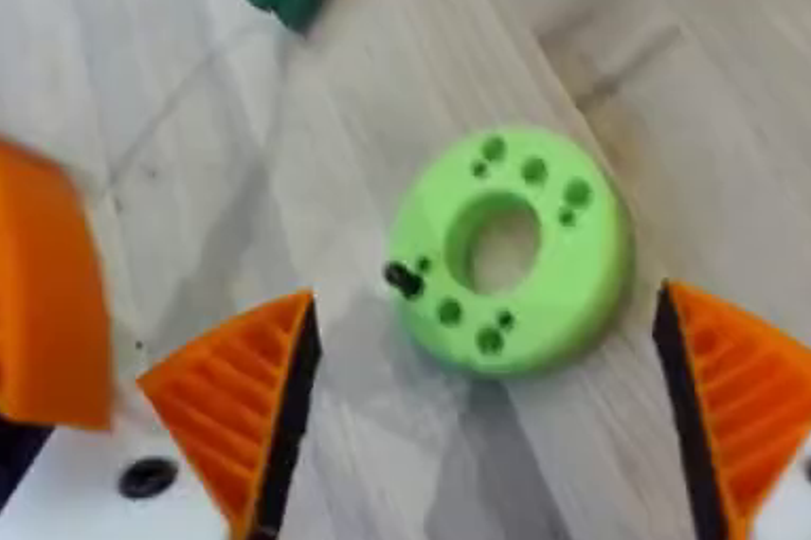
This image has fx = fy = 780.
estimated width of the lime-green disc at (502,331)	8.7 centimeters
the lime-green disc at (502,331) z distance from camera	26.0 centimeters
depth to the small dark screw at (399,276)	27.3 centimeters
